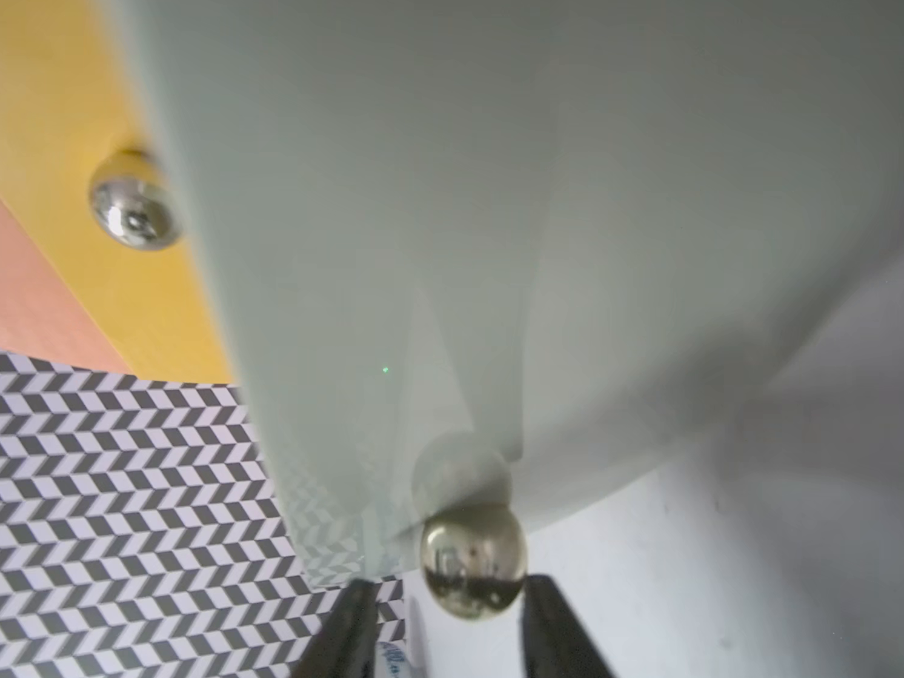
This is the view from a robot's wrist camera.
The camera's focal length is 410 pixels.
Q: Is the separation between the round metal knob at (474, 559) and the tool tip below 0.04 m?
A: yes
